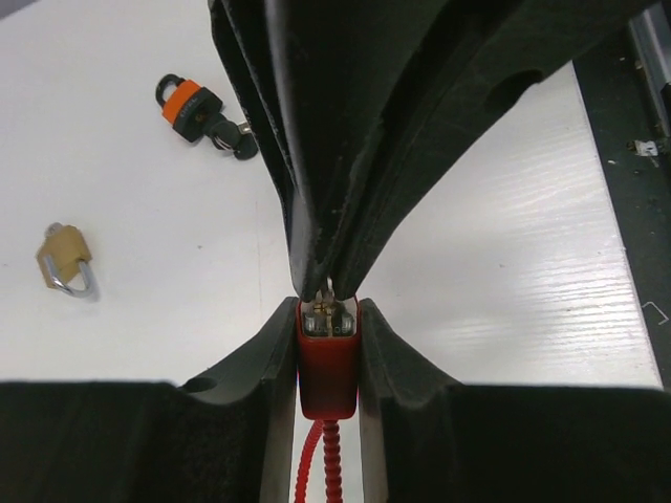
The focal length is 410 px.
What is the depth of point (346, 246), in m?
0.096
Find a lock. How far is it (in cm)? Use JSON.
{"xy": [192, 104], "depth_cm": 34.2}
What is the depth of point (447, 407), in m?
0.041
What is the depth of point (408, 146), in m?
0.069
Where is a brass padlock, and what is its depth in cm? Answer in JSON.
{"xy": [64, 256], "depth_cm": 37.0}
